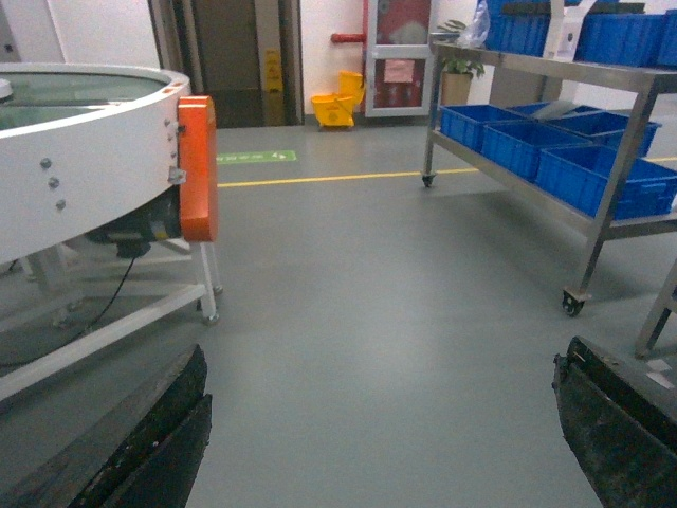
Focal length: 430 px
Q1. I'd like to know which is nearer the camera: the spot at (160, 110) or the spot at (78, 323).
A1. spot at (160, 110)

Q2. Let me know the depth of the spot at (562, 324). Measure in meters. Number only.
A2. 1.66

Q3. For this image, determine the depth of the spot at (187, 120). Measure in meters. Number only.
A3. 1.21

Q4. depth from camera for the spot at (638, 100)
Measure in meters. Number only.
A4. 1.31

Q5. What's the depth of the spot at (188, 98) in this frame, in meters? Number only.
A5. 1.24

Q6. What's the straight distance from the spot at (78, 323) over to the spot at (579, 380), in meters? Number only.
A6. 1.75

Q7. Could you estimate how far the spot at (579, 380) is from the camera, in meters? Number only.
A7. 0.10

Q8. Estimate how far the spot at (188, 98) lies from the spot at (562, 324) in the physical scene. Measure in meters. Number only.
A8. 1.54

